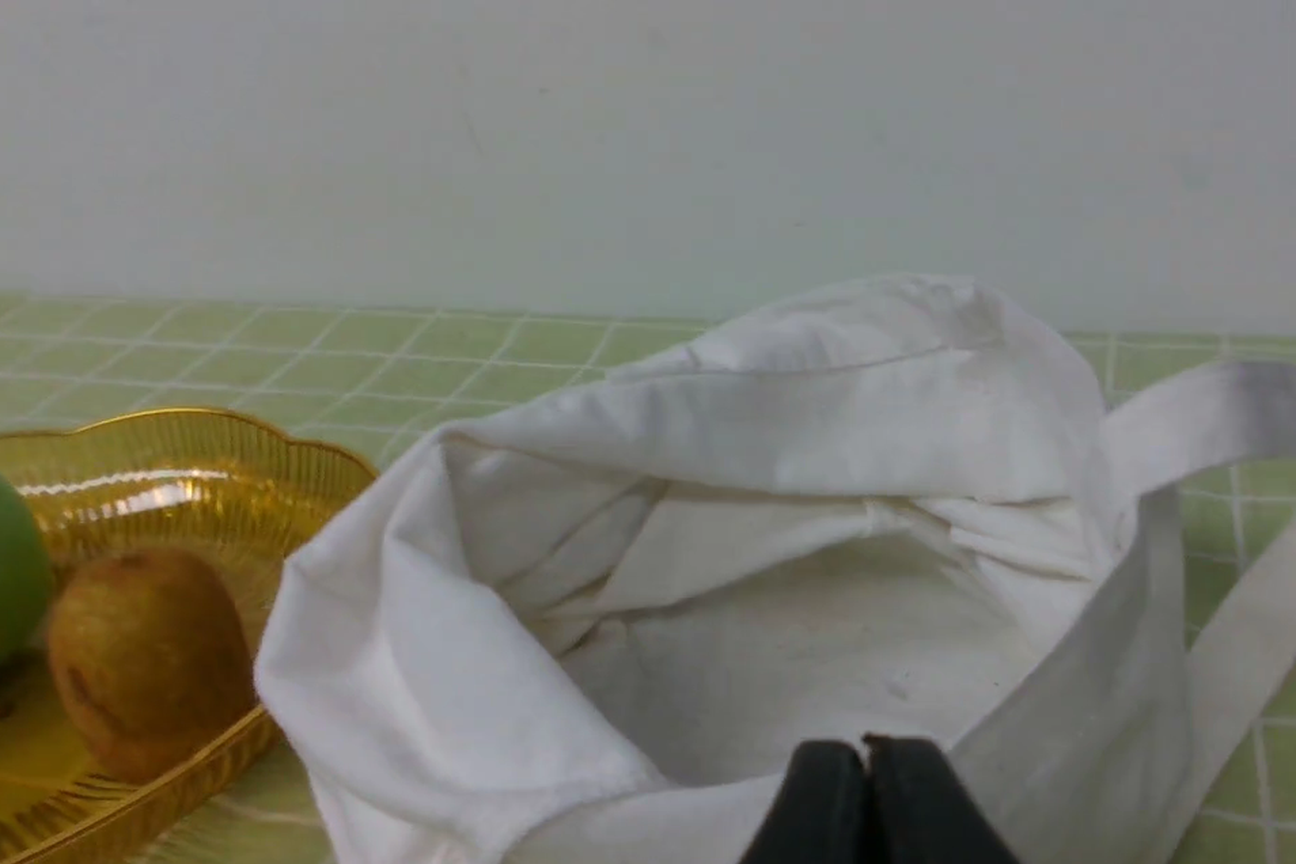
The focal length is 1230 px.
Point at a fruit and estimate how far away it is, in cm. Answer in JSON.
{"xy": [151, 654], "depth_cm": 31.4}
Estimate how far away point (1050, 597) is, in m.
0.380
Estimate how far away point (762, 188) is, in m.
0.571
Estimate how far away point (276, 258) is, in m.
0.632
